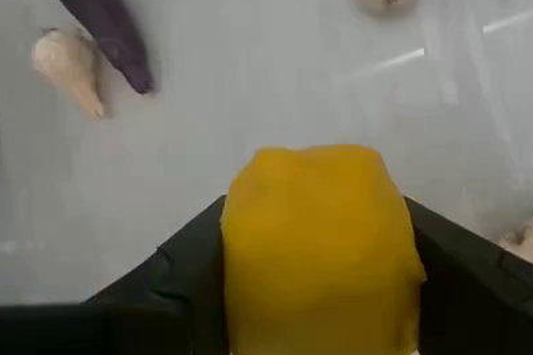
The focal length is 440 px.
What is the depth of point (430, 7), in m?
0.256
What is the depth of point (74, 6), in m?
0.295
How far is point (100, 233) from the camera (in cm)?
32.5
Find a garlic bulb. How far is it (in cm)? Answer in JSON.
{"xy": [65, 53], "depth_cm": 29.3}
